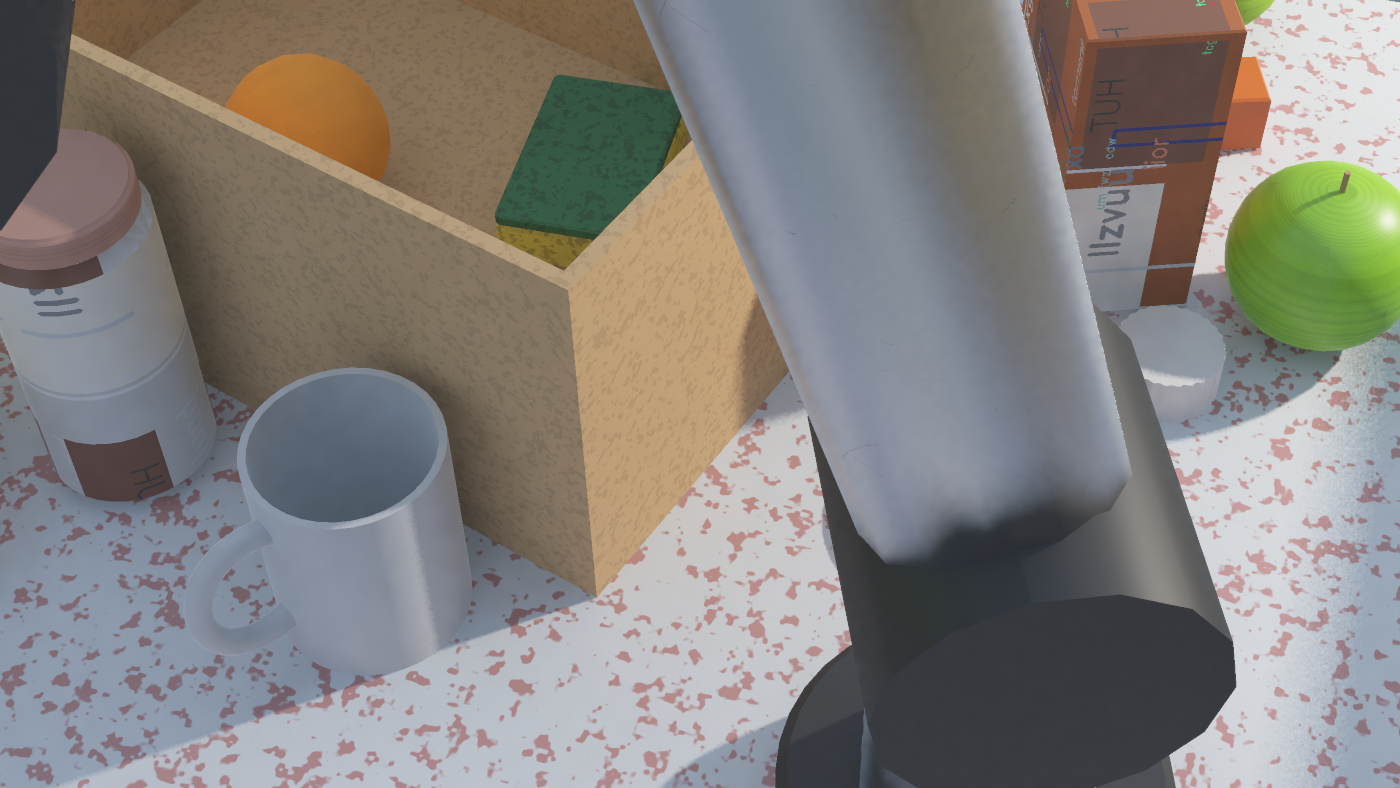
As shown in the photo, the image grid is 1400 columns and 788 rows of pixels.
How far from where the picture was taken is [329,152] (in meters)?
0.90

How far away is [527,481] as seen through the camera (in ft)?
2.57

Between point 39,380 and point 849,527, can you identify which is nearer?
point 849,527

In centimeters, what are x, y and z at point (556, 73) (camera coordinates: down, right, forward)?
(-15.3, -6.8, 100.9)

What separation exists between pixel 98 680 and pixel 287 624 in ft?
0.26

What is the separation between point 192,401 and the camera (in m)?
0.83

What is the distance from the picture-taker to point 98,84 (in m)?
0.77

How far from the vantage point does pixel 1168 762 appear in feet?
2.37

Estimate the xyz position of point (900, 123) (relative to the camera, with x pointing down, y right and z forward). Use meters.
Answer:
(-0.056, 0.042, 0.439)

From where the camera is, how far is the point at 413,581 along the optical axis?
0.76 meters

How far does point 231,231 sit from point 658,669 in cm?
22.8

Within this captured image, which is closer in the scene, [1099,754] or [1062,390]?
[1062,390]

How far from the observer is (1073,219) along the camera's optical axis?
33.88 inches

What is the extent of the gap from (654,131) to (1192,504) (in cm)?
28.8

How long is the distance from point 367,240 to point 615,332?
0.304ft

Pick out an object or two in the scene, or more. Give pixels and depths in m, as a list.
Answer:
- mug [346,570]: 0.740 m
- box [1137,132]: 0.827 m

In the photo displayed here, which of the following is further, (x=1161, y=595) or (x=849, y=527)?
(x=849, y=527)

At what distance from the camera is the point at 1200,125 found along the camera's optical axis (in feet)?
2.71
